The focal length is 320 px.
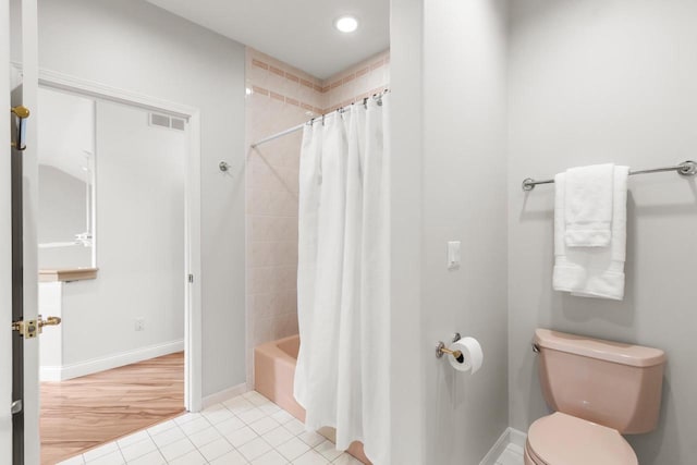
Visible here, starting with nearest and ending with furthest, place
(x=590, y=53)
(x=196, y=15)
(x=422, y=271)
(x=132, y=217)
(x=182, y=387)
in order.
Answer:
1. (x=422, y=271)
2. (x=590, y=53)
3. (x=196, y=15)
4. (x=182, y=387)
5. (x=132, y=217)

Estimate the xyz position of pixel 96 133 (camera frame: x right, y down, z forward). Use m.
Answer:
(-2.27, -0.89, 2.88)

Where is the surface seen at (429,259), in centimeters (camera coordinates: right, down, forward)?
(30, 10, 119)

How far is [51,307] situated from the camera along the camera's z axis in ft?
8.66

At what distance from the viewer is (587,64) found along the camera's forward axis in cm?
152

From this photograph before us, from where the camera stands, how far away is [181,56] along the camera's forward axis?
2.10 metres

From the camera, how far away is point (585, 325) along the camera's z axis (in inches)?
60.4

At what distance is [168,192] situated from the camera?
3.35 m

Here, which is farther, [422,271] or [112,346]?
[112,346]

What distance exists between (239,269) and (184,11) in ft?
5.66

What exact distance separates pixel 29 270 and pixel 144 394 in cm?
203

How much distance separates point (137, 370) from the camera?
114 inches

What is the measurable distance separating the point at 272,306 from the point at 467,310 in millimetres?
1647

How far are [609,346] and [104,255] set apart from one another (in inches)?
145

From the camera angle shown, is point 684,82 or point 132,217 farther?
point 132,217

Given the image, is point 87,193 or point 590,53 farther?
point 87,193

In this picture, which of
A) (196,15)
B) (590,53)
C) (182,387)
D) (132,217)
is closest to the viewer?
(590,53)

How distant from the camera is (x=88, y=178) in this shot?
10.9 ft

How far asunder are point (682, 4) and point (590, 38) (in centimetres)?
30

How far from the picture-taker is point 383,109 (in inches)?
60.0

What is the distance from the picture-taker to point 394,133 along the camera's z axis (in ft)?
4.07

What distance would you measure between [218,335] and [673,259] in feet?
8.29

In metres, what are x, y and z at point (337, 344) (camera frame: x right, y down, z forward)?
(-0.06, 0.61, 1.74)
